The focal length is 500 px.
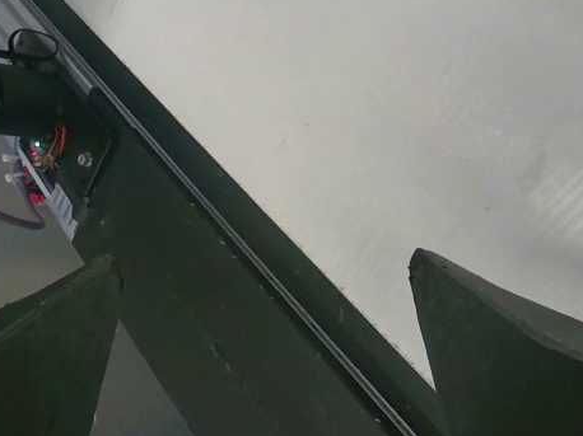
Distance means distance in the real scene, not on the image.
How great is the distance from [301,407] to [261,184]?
143 millimetres

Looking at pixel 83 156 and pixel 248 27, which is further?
pixel 83 156

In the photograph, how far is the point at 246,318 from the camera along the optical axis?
335 millimetres

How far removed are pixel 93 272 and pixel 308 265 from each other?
19.8cm

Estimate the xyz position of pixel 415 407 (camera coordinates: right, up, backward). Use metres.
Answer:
(0.067, -0.103, -0.275)

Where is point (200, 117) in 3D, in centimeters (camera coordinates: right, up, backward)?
(-6.7, 7.4, -36.1)

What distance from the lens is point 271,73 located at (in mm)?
323

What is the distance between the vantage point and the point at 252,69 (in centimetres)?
33.2

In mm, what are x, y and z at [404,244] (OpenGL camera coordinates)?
(61, -14, -274)

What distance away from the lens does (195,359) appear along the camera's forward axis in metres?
0.36

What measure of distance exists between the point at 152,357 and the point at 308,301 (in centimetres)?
15.2

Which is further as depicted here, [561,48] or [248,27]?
[248,27]

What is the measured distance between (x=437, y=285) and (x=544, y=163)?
14.0 cm

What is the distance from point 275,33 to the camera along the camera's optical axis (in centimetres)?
32.1

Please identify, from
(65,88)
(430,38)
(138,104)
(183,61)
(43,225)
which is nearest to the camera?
(430,38)

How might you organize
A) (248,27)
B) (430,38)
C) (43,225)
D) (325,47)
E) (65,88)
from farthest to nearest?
(43,225) > (65,88) > (248,27) > (325,47) > (430,38)

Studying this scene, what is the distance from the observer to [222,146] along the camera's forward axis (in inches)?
13.74

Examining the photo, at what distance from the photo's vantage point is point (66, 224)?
456mm

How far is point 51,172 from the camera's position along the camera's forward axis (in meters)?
0.47

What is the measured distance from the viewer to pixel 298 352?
312mm

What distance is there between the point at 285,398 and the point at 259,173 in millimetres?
146

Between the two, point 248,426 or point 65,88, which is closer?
point 248,426

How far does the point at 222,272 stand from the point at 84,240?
165 millimetres
